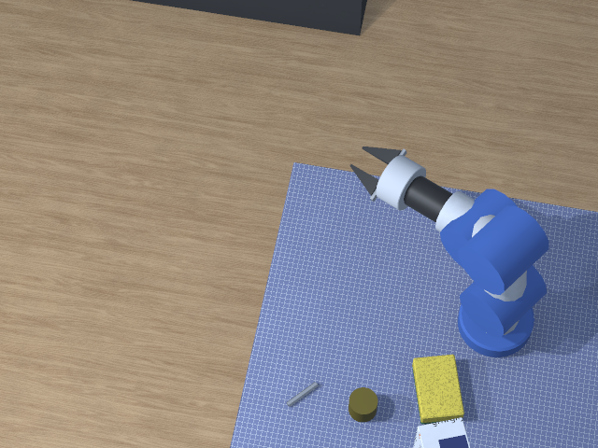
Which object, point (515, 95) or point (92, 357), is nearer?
point (92, 357)

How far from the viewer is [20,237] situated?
3.412 meters

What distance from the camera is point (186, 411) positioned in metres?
3.207

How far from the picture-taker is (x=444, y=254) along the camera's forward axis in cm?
255.1

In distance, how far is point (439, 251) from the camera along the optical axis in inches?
100.55

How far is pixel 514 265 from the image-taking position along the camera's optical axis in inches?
87.63

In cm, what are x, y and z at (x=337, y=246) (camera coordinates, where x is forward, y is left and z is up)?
(255.9, -6.9, -4.1)

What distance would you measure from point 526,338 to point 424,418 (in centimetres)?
22.7

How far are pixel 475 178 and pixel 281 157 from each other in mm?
470

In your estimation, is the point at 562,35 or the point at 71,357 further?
the point at 562,35

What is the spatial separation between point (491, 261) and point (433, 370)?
0.940ft

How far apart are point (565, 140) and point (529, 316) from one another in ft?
3.828

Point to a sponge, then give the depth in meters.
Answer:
[437, 388], 2.400 meters

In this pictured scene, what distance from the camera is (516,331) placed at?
2.443 meters

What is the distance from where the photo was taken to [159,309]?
10.904ft

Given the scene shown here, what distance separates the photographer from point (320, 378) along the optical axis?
244.1 centimetres

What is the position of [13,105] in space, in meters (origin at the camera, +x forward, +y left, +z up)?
(3.586, 0.708, 0.293)
